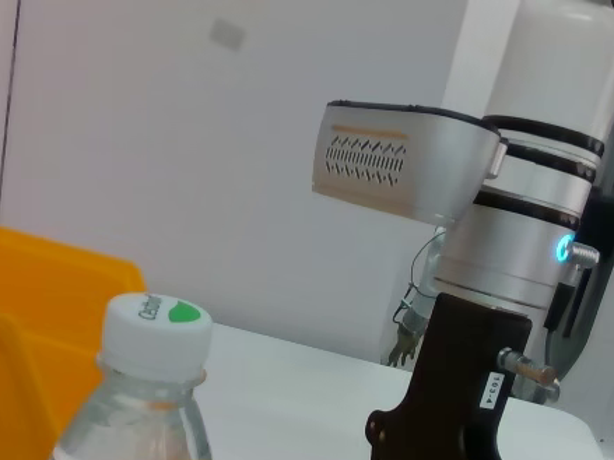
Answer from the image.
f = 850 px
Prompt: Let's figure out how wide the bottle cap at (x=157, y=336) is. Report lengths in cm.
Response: 3.0 cm

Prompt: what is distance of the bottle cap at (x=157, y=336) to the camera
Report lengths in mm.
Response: 234 mm

